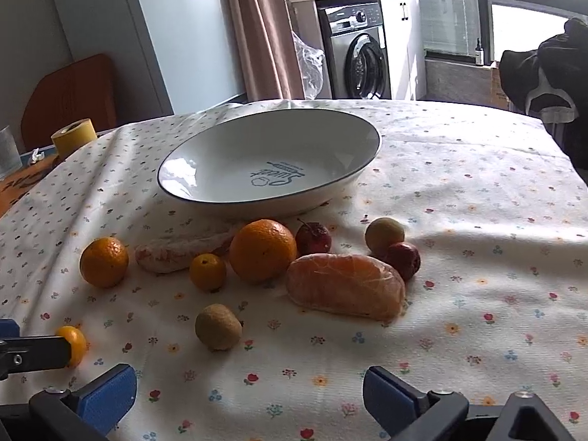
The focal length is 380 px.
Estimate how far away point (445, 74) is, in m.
2.139
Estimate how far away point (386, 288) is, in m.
0.203
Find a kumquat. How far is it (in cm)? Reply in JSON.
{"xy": [76, 341], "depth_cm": 22.5}
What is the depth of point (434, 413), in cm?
7.6
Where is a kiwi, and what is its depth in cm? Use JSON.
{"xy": [218, 327], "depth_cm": 20.7}
